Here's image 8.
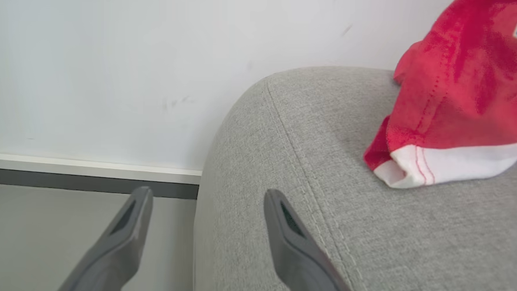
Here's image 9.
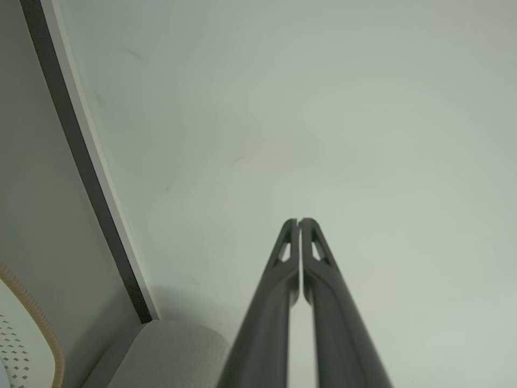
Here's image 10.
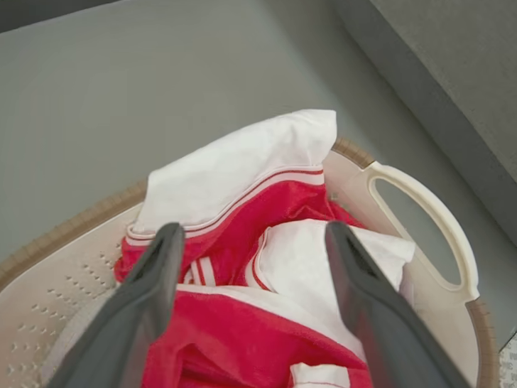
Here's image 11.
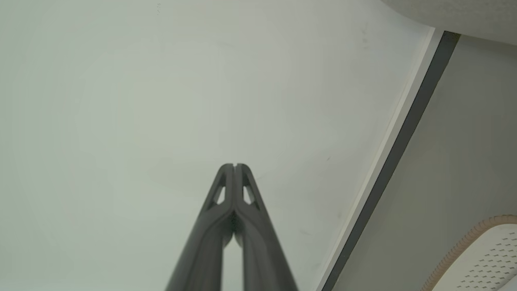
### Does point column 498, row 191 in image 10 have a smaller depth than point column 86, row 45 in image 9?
yes

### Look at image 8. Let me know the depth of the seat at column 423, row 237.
approximately 12.3 cm

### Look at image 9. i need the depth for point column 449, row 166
approximately 53.1 cm

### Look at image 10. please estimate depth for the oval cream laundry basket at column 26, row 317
approximately 20.1 cm

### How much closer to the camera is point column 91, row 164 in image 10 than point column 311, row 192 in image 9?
24.3 cm

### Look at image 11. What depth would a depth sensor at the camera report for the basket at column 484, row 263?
approximately 36.1 cm

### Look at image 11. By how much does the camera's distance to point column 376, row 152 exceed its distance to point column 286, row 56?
approximately 15.4 cm

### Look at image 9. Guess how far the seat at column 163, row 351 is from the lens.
approximately 64.6 cm

